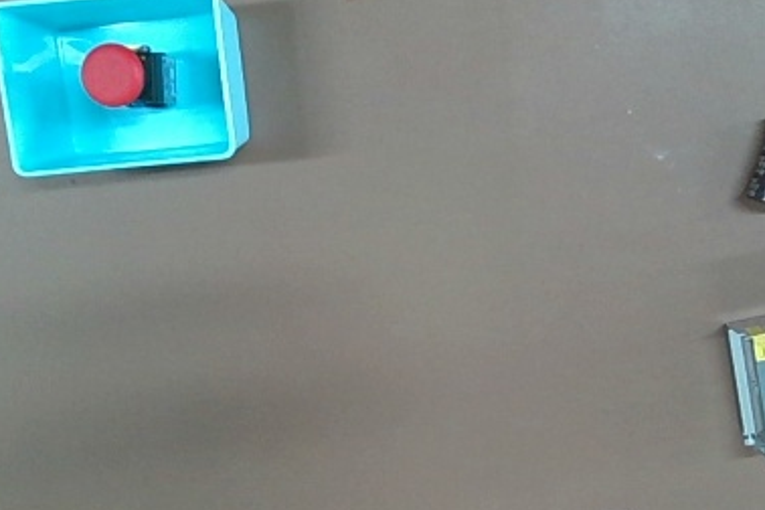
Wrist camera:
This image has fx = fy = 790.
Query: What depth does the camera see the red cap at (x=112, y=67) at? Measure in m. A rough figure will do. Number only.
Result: 0.47
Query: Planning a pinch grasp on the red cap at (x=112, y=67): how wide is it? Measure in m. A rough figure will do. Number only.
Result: 0.04
